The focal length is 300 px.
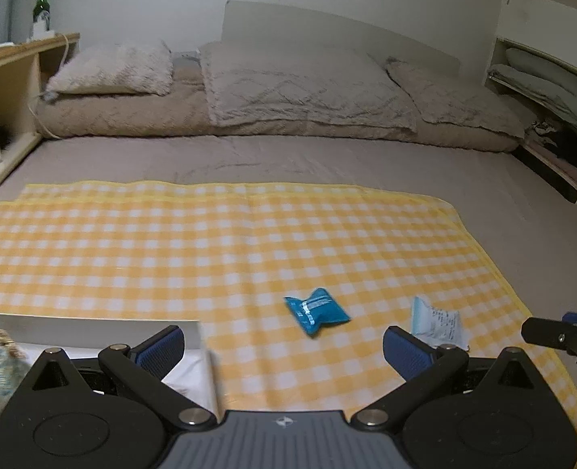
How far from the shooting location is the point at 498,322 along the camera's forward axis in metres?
0.393

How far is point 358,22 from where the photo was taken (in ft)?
3.298

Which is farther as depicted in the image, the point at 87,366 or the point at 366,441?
the point at 87,366

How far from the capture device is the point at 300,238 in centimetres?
48.6

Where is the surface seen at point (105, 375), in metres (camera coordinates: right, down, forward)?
(-0.059, 0.044, 0.075)

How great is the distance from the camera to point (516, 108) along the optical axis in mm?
1174

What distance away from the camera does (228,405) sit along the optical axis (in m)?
0.259

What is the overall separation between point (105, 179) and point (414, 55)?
53.07 inches

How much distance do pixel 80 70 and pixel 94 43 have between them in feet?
1.172

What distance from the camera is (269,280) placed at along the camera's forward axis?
40.8 cm

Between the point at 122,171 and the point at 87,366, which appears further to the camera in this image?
the point at 122,171

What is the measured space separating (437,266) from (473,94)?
3.502ft

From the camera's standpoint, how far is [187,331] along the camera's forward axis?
0.927ft

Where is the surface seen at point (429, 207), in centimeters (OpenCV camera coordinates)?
(32.1, -6.7, 63.6)

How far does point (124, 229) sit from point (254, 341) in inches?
11.12

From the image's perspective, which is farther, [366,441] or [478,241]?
[478,241]

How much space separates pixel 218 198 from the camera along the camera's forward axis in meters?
0.537
